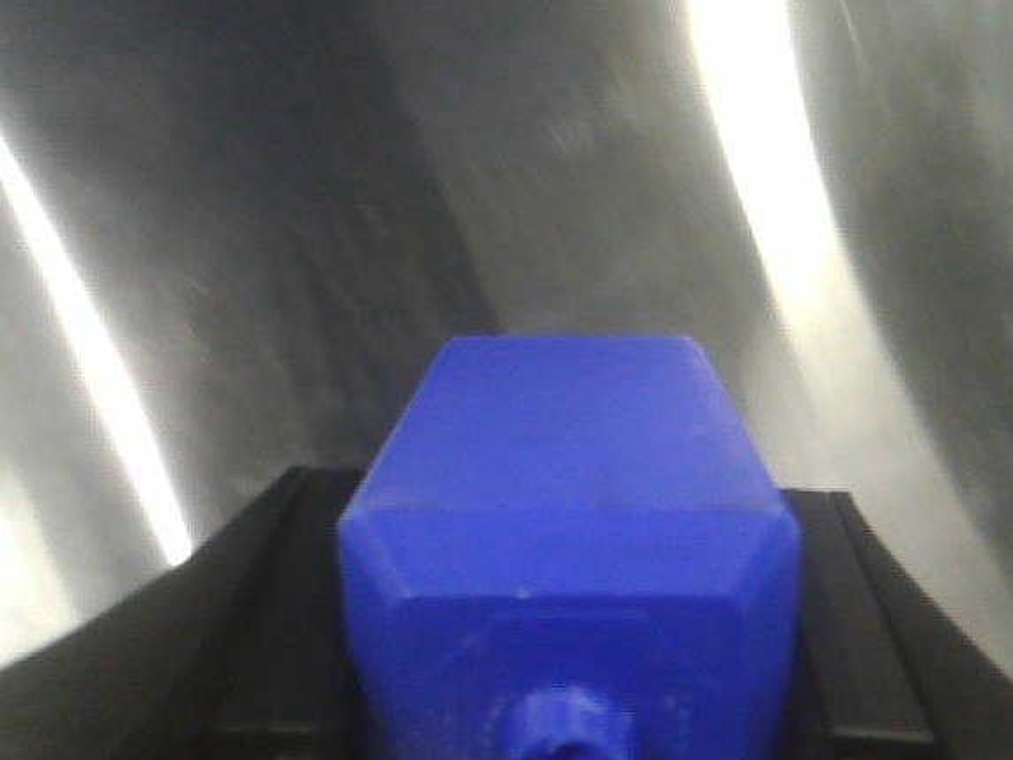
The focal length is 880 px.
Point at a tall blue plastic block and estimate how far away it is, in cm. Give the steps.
Position in the image: (571, 531)
Edge pixels: (343, 577), (796, 577)
Span in pixels = 796 − 343 = 453 px
Physical span ≈ 4.0 cm
Depth = focal length × physical span / span in pixels = 880 × 4.0 / 453 = 7.8 cm
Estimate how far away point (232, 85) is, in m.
0.248
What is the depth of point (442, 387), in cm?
11.3
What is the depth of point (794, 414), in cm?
25.4
